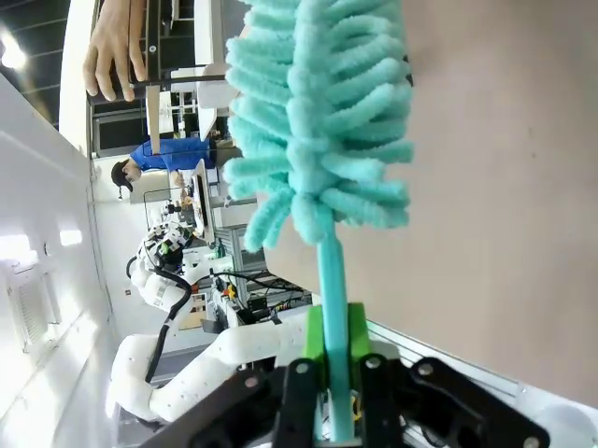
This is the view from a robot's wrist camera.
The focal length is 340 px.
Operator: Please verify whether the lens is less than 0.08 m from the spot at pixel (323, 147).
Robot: no
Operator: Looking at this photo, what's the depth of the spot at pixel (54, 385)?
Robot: 2.35 m
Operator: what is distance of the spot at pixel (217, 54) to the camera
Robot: 1.63 m
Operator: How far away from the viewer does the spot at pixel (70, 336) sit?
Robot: 3.15 m
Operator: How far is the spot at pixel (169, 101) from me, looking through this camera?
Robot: 4.51 m
